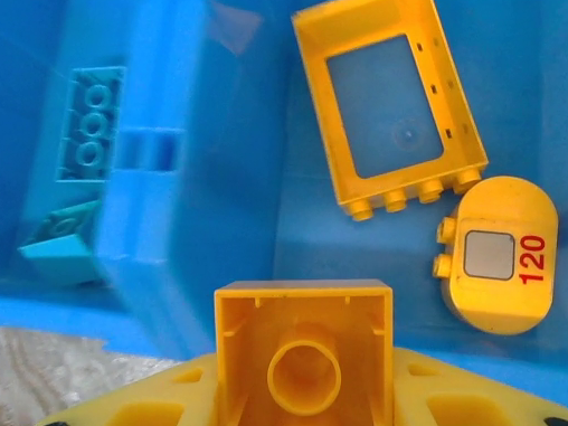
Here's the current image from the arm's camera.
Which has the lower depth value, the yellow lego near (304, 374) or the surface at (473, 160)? yellow lego near (304, 374)
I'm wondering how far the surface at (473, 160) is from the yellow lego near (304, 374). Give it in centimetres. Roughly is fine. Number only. 14
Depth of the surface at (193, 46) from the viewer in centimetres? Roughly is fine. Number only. 12
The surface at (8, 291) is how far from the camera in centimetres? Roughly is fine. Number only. 21
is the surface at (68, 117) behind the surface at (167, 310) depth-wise Yes
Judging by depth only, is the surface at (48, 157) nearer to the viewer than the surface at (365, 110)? No
